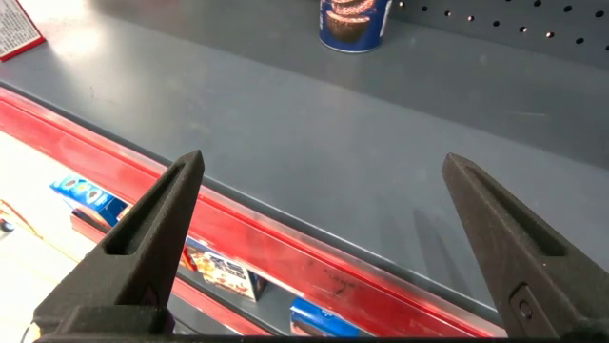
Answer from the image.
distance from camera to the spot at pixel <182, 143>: 24.5 centimetres
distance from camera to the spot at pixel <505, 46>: 33.4 centimetres
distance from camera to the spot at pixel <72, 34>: 33.6 centimetres
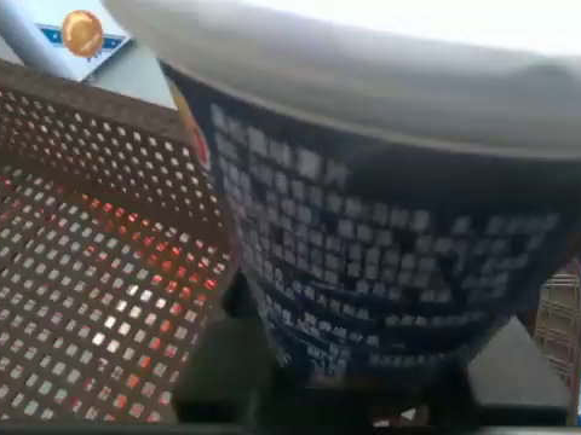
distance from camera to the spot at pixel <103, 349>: 24.7 centimetres
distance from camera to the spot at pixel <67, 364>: 24.6 centimetres
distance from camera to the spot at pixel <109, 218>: 29.3 centimetres
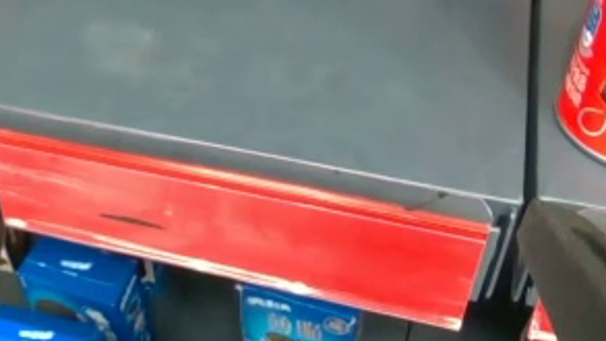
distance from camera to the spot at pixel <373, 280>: 25.5 centimetres
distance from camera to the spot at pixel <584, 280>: 10.5 centimetres
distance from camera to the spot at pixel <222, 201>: 25.4 centimetres
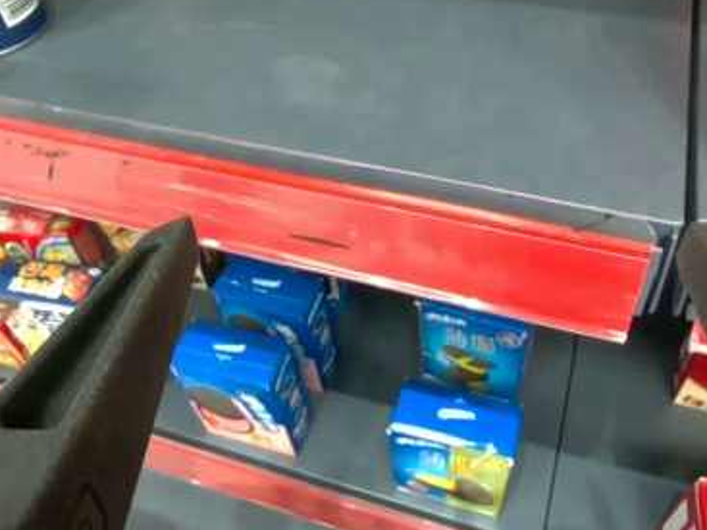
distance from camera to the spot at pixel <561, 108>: 26.9 centimetres
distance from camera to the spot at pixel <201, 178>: 28.1 centimetres
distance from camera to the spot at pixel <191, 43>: 33.1 centimetres
